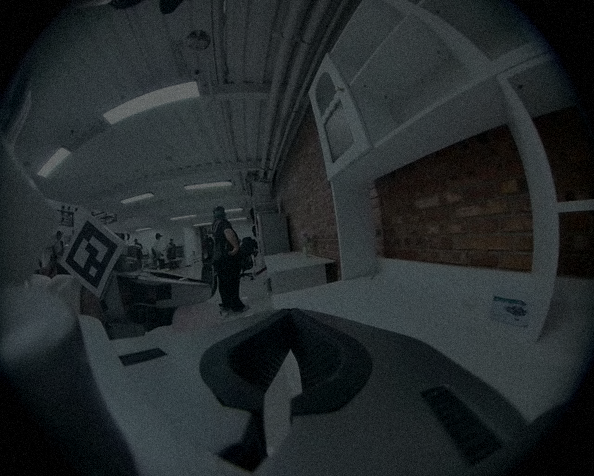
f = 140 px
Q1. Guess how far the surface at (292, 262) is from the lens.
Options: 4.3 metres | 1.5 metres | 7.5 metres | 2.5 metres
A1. 1.5 metres

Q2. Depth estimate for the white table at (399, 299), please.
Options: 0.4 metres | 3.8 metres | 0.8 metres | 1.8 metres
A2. 0.4 metres

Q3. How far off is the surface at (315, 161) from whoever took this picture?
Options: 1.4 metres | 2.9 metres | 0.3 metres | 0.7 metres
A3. 1.4 metres

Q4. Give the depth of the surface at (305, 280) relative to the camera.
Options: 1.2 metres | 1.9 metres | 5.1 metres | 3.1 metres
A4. 1.2 metres

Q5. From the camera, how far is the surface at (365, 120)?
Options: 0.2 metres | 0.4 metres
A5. 0.4 metres

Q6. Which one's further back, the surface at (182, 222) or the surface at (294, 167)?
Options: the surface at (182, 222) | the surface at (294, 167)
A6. the surface at (182, 222)

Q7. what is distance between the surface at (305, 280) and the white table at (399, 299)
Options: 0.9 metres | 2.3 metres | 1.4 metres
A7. 0.9 metres

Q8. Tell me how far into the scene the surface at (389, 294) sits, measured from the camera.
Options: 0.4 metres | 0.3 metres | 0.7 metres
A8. 0.4 metres

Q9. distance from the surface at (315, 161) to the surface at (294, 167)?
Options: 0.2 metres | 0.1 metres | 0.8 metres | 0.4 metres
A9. 0.8 metres

